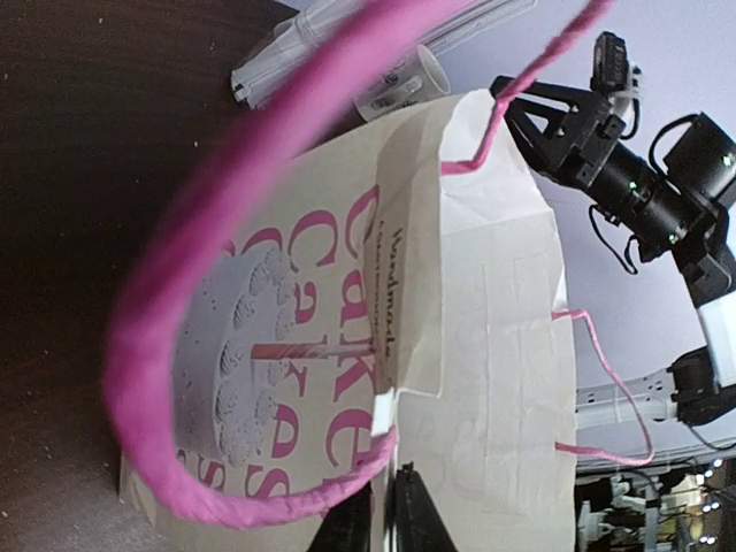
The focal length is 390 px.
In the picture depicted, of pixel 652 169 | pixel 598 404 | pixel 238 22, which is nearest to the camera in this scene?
pixel 652 169

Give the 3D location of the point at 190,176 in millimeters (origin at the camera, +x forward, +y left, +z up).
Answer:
(322, 176, 103)

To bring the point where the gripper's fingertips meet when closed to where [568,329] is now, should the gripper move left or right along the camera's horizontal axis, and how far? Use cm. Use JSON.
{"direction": "right", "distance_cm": 12.2}

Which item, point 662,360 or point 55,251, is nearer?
point 55,251

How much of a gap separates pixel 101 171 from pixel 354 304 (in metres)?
0.27

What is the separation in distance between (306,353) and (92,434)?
0.670 ft

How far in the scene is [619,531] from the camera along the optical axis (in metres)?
1.01

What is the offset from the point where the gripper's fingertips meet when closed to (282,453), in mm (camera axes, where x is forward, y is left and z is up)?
(38, 37, -9)

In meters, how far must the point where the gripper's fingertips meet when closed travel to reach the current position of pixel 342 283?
0.07

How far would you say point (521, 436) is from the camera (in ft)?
0.72

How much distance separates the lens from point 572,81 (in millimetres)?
611

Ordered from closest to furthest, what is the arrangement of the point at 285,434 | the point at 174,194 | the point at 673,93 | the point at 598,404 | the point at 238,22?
the point at 285,434
the point at 174,194
the point at 238,22
the point at 598,404
the point at 673,93

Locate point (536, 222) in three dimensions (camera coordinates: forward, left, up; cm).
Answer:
(23.6, -10.3, 4.2)

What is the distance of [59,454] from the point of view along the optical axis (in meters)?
0.18

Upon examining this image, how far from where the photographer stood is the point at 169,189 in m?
0.30

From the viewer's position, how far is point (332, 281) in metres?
0.13

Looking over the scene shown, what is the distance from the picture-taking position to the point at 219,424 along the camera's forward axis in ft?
0.49

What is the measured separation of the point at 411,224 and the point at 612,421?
0.53 metres

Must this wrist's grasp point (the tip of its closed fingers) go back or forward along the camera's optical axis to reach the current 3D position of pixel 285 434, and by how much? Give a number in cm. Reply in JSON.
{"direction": "forward", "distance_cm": 3.8}

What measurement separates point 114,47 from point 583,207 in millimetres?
763

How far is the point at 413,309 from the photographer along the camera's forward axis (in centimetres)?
10.4

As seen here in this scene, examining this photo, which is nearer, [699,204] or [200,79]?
[699,204]

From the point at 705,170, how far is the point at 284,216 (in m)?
0.30

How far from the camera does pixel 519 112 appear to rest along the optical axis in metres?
0.26

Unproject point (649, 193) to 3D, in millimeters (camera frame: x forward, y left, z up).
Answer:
(254, -218, 75)

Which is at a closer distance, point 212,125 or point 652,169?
point 652,169

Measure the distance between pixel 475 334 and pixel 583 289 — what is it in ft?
1.86
